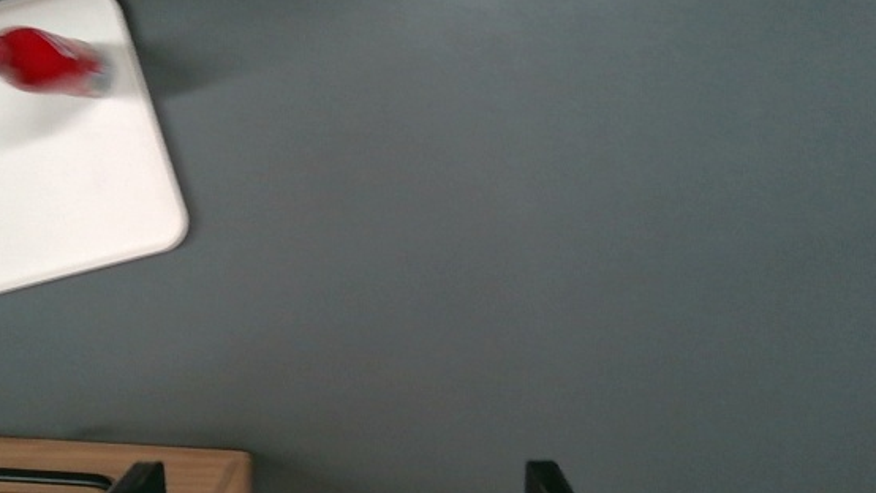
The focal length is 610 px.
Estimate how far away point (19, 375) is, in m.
0.649
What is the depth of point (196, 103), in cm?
59.7
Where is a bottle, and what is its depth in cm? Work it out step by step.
Pixel: (38, 60)
Edges: (19, 87), (36, 29)
Apparent span = sqrt((36 - 19)**2 + (87 - 29)**2) = 60 px
True span ~ 4.7 cm
Distance from the camera = focal length * true span / apparent span = 610 * 4.7 / 60 = 47.8 cm
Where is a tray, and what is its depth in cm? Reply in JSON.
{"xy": [2, 187], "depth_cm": 60.5}
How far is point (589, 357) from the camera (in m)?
0.667
